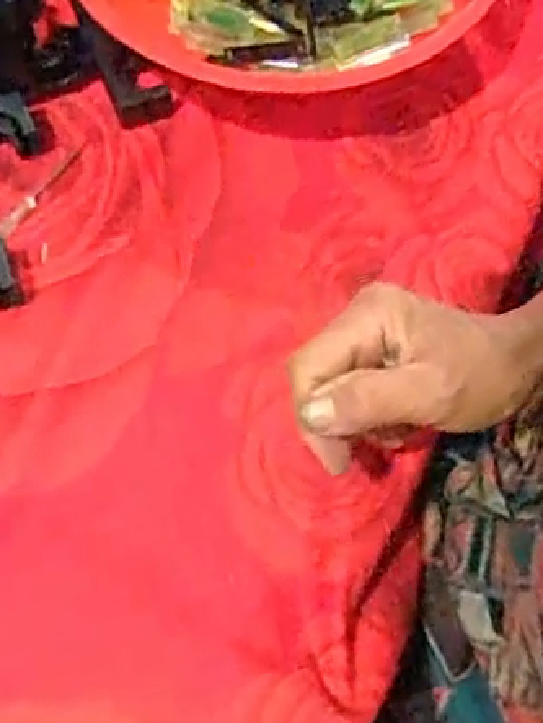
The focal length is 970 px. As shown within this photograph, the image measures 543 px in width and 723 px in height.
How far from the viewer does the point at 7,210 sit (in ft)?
1.696

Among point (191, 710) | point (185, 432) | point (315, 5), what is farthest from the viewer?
point (315, 5)

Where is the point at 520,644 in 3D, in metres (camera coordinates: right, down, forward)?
(0.104, 0.115, 0.427)

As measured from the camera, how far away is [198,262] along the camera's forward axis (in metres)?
0.506

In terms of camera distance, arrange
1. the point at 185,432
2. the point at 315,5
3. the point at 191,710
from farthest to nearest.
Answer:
the point at 315,5
the point at 185,432
the point at 191,710

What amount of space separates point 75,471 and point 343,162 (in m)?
0.213

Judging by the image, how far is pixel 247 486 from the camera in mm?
479

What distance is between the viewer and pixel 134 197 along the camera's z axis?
520 millimetres

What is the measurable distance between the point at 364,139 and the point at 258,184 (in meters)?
0.067

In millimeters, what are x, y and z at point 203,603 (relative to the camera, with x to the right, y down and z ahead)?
(-30, 105, 456)

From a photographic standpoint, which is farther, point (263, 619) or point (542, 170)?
point (542, 170)

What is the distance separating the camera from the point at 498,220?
1.708 feet

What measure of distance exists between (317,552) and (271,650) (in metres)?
0.045

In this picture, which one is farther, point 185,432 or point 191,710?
point 185,432

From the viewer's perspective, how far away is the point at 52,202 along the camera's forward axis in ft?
1.707

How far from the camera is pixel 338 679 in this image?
0.444 metres

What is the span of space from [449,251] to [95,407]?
20.0cm

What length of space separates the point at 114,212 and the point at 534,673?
29.7cm

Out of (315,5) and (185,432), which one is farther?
(315,5)

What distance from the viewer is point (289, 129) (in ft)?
1.737

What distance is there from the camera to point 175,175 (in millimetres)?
523

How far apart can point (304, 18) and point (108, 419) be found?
252 mm

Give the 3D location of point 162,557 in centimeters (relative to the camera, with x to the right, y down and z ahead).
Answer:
(-4.9, 8.7, 46.5)
